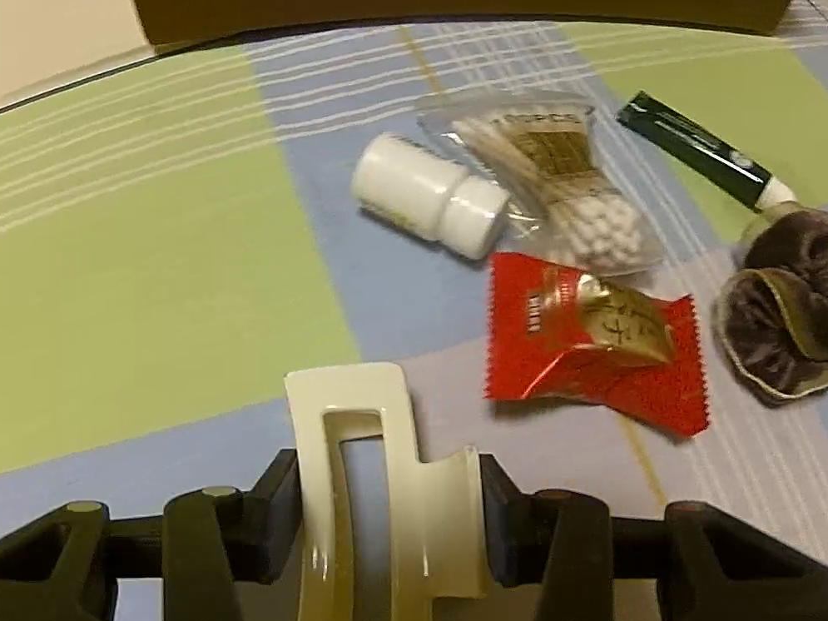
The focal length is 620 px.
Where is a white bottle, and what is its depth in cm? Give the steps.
Location: (423, 193)
Opposite edges: (358, 161), (498, 229)
Apparent span = √((498 - 358)² + (229 - 161)²) = 156 px
Actual span ≈ 4.9 cm
Distance from the camera = focal length × actual span / apparent span = 620 × 4.9 / 156 = 19.5 cm
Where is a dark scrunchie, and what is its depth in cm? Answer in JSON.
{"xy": [801, 253], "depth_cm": 17.8}
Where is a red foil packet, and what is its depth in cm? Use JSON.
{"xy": [542, 347], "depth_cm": 16.3}
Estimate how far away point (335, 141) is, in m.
0.23
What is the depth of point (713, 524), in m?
0.09
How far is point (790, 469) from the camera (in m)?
0.17
